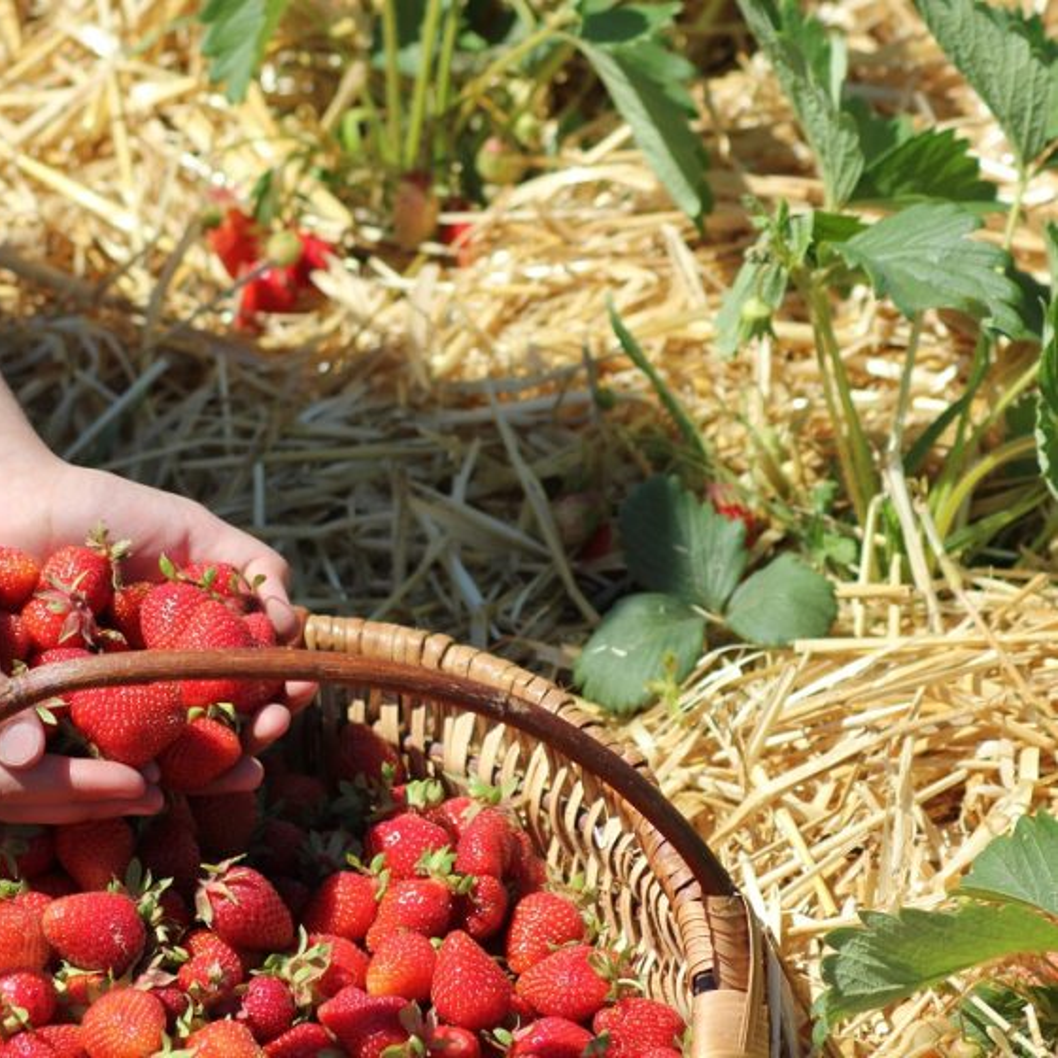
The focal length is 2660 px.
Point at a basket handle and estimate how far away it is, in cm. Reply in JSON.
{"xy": [282, 664], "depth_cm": 81.1}
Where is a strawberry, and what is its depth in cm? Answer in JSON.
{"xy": [129, 720], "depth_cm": 87.4}
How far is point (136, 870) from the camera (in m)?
0.899
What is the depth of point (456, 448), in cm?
123.5
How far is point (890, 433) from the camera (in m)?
1.193
